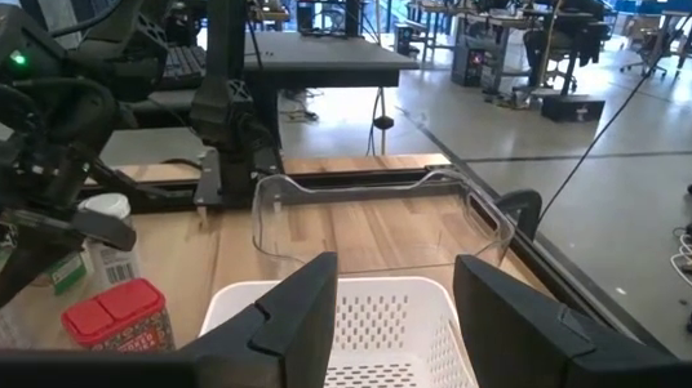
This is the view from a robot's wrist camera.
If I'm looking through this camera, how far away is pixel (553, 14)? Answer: 3.86 m
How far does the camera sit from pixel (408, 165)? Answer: 0.80 m
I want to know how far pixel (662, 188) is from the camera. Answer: 2.73 m
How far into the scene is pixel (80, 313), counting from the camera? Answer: 0.33 m
